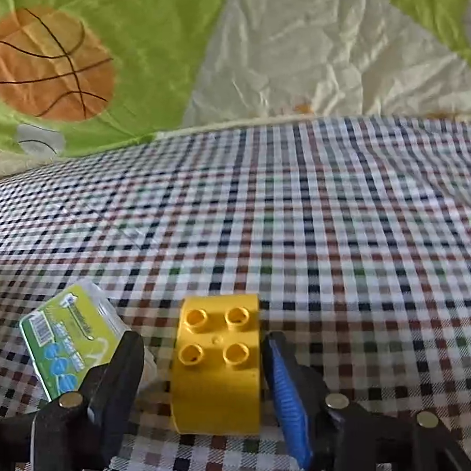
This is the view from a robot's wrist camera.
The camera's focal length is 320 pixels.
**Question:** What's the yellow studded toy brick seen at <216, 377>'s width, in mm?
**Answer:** Somewhere near 32 millimeters.

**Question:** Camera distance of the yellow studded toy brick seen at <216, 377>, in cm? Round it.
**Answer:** Looks like 10 centimeters.

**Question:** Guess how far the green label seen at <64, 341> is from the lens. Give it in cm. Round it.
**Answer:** About 14 centimeters.

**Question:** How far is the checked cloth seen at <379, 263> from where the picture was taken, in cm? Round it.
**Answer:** The checked cloth seen at <379, 263> sits about 17 centimeters away.

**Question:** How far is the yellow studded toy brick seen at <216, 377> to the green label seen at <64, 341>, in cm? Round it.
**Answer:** ~8 centimeters

